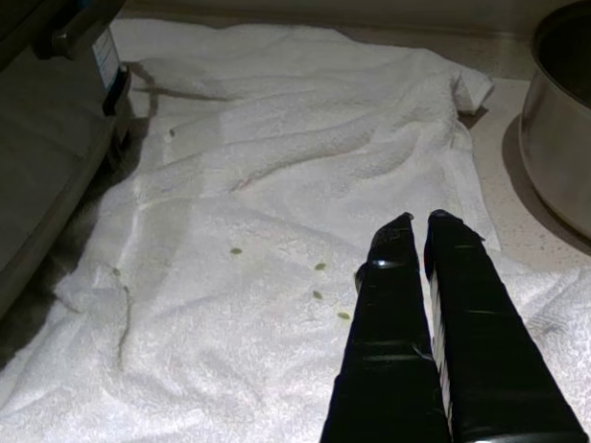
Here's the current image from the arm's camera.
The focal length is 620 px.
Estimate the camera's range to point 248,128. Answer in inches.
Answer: About 21.2 inches.
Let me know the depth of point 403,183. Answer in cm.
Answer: About 48.9 centimetres.
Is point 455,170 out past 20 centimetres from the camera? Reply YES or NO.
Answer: YES.
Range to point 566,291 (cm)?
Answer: About 30.1 centimetres.
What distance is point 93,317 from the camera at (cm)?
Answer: About 39.2 centimetres.
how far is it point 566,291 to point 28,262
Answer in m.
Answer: About 0.302 metres.
